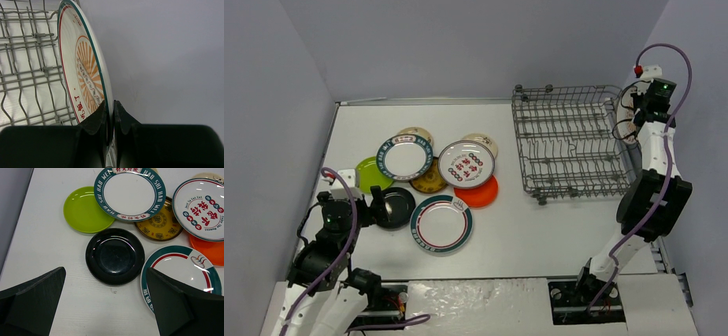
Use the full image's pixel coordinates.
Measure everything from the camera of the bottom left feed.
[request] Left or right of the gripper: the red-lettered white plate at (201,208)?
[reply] Right
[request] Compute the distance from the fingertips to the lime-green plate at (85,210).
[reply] 290 millimeters
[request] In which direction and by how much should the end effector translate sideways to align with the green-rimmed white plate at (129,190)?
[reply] Right: 58 millimeters
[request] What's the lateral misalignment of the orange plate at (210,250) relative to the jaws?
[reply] Right: 276 millimeters
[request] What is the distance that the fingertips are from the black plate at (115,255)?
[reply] 208 millimeters
